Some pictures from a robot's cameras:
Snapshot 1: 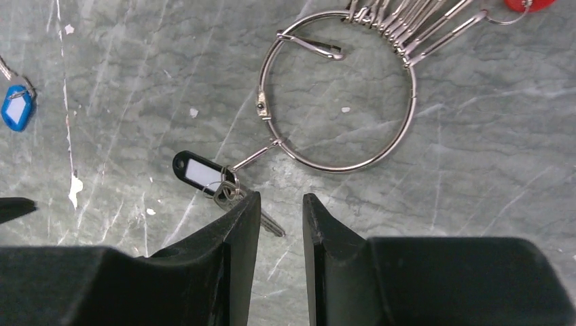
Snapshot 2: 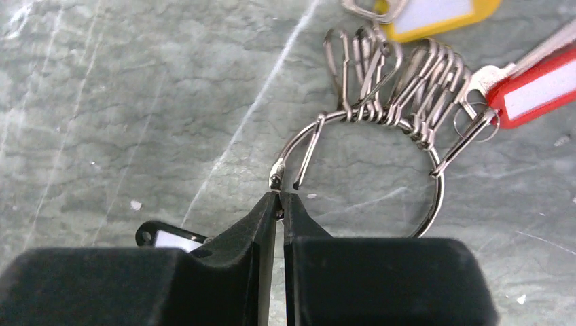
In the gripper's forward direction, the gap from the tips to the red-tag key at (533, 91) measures 2 centimetres.
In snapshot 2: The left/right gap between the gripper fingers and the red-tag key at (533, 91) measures 11 centimetres to the right.
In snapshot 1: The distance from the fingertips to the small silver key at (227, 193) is 6 centimetres.
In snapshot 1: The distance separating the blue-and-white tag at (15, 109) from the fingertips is 25 centimetres.
